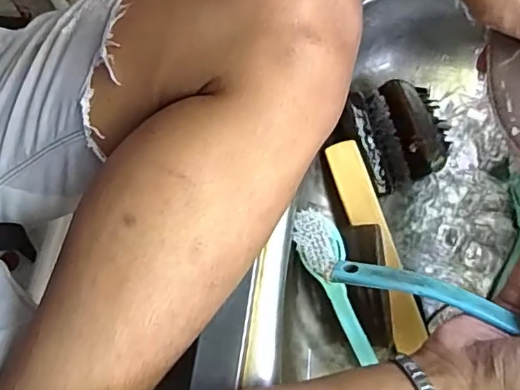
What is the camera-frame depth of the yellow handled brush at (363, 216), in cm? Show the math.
Opposite edges: (337, 142), (415, 351)
Real size across the view ~ 19.6 cm
Apparent size = sqrt((415 - 337)**2 + (351 - 142)**2) = 223 px
Focal length ~ 530 px
Depth = focal length * real size / apparent size = 530 * 19.6 / 223 = 46.6 cm
